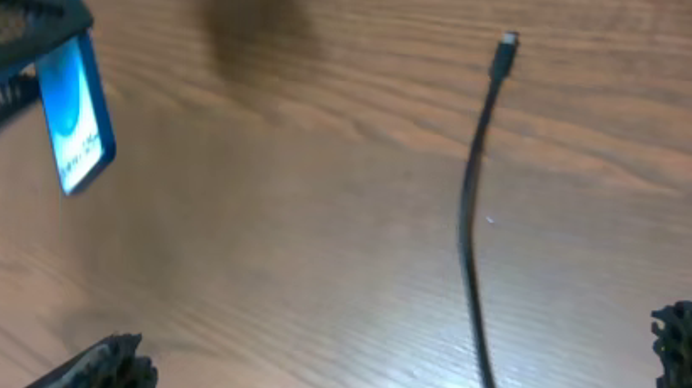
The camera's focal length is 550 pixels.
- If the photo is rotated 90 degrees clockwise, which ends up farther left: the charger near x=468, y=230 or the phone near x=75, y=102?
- the charger
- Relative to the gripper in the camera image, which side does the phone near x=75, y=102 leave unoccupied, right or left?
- right
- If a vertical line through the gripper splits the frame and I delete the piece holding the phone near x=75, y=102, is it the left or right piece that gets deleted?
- left
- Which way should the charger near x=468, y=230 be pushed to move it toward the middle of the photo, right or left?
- left
